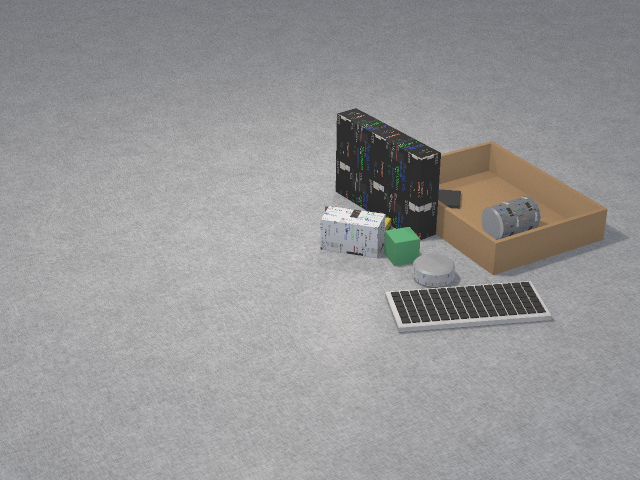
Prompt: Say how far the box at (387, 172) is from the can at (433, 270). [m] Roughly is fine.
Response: Around 0.3 metres

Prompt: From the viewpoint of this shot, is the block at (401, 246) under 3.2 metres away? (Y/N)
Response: Y

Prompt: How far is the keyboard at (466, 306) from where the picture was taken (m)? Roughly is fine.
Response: Around 2.4 metres

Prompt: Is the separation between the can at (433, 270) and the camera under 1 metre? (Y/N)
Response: N

